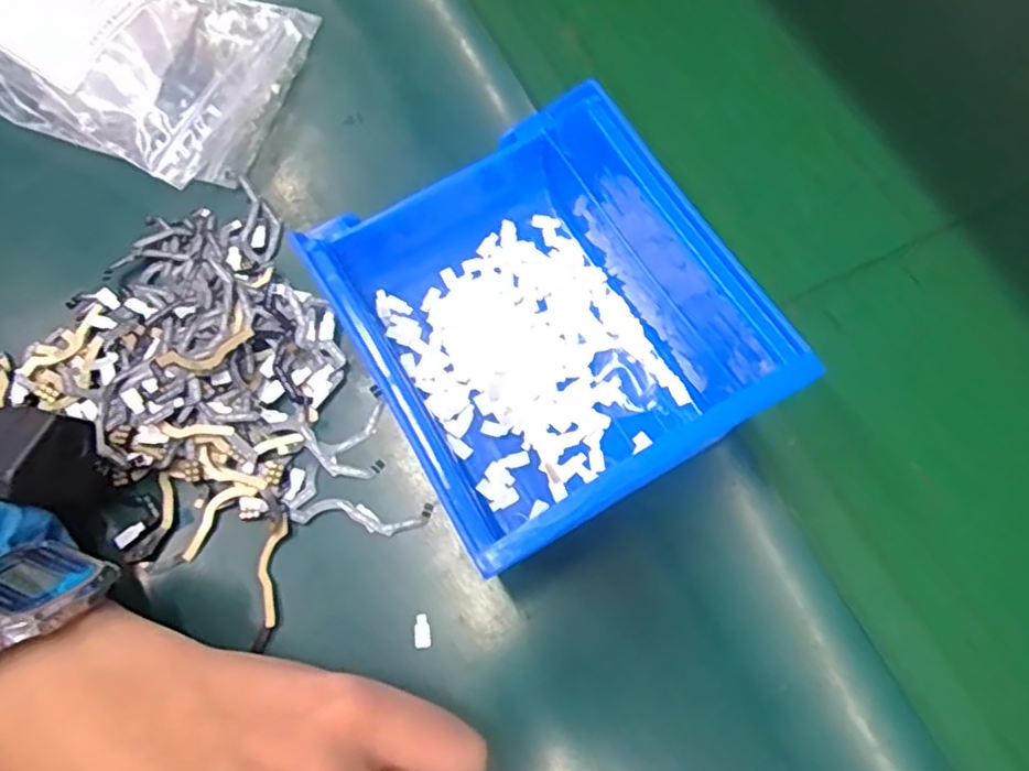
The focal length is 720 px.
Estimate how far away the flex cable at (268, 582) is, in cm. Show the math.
Edge pixels: (277, 514), (260, 653)
Physical size ≈ 4.9 cm
Apparent size = √((277 − 260)² + (653 − 514)²) = 140 px
Depth = focal length × physical size / apparent size = 720 × 4.9 / 140 = 25.2 cm
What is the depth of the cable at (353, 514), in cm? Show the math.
Edge pixels: (289, 514), (429, 521)
Physical size ≈ 5.0 cm
Apparent size = √((429 − 289)² + (521 − 514)²) = 140 px
Depth = focal length × physical size / apparent size = 720 × 5.0 / 140 = 25.7 cm
